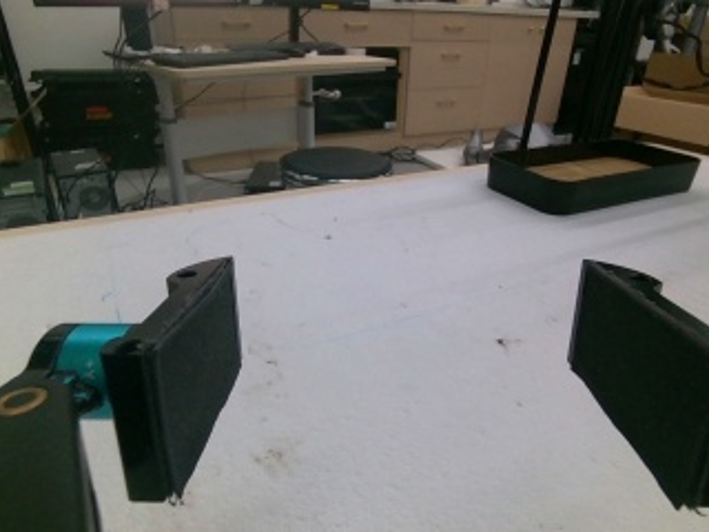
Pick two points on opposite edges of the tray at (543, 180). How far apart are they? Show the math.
True size ~ 19.9 cm
Edges: (491, 188), (695, 165)
Size in the image = sqrt((695 - 491)**2 + (188 - 165)**2) = 205 px
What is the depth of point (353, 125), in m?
2.737
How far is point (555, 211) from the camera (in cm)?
40.4
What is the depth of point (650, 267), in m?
0.327
